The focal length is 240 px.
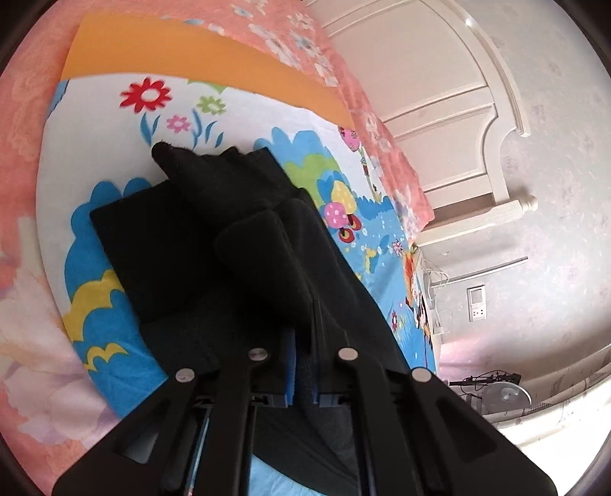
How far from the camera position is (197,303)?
0.128 meters

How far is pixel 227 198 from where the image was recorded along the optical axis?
139 mm

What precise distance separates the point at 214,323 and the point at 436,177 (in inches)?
35.94

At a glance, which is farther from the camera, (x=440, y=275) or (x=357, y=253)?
(x=440, y=275)

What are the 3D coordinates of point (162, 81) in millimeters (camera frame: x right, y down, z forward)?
(-118, -141, 131)

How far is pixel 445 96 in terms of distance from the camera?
0.641 meters

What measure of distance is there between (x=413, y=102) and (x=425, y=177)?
30.8cm

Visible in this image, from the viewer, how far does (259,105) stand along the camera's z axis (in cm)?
22.7

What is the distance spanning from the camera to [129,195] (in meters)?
0.113

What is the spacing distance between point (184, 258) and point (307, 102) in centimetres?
33.1

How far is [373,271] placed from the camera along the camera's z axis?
36.7 centimetres

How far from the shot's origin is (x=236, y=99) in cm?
19.9

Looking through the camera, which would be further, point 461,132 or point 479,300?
point 479,300

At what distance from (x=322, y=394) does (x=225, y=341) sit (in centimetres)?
8.1

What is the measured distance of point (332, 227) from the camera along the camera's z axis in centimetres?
30.3

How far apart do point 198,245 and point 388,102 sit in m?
0.952

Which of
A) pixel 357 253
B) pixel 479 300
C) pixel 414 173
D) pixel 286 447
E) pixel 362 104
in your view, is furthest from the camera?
pixel 479 300

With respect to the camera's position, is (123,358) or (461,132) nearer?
(123,358)

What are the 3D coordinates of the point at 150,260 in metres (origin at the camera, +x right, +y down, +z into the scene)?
(-0.088, 0.005, 0.114)

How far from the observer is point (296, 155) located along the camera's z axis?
26.9 centimetres

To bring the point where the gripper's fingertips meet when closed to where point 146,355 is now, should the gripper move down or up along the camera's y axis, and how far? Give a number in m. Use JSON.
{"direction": "down", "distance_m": 0.023}

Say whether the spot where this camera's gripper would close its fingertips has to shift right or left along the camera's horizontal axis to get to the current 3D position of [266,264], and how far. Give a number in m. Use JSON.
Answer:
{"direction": "left", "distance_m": 0.020}

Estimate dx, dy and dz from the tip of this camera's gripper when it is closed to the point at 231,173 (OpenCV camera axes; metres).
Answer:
(-0.056, -0.094, 0.036)

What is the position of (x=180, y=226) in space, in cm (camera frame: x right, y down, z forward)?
(-7.7, -1.6, 13.0)

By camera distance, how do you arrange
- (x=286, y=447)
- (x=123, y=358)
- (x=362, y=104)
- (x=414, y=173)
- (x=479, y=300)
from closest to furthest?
1. (x=123, y=358)
2. (x=286, y=447)
3. (x=362, y=104)
4. (x=414, y=173)
5. (x=479, y=300)

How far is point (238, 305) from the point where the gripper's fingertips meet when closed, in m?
0.042

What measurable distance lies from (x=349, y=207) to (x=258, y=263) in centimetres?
27.0
